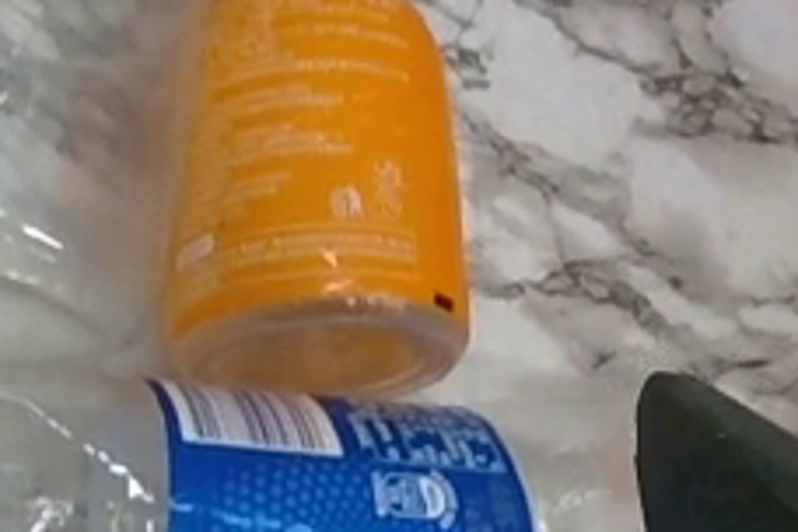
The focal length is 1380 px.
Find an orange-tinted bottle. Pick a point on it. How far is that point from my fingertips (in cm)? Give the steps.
Where the fingertips would meet: pixel (225, 405), depth ≈ 14.9 cm
Orange-tinted bottle: pixel (320, 215), depth ≈ 26.9 cm
Forward = object depth − fingertip depth = 26.9 − 14.9 = 12.0 cm
Right of the fingertips ≈ 1.3 cm
Down from the fingertips ≈ -2.2 cm
Straight-line distance = √(forward² + right² + down²) = √(12.0² + 1.3² + (-2.2)²) = 12.3 cm
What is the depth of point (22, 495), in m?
0.241
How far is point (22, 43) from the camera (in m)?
0.279
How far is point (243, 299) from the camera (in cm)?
26.8
